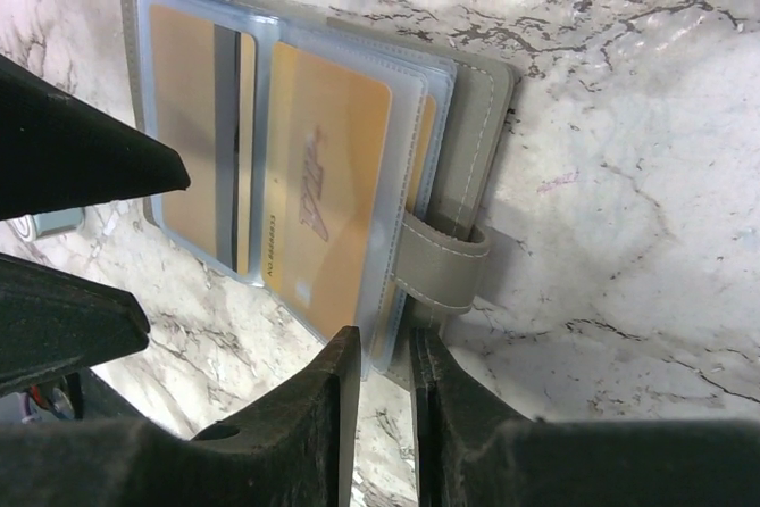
| fingertips to the gold VIP card at column 330, row 102 along approach axis | 0.044 metres |
| the gold VIP card at column 330, row 102 lateral offset | left: 0.015 metres |
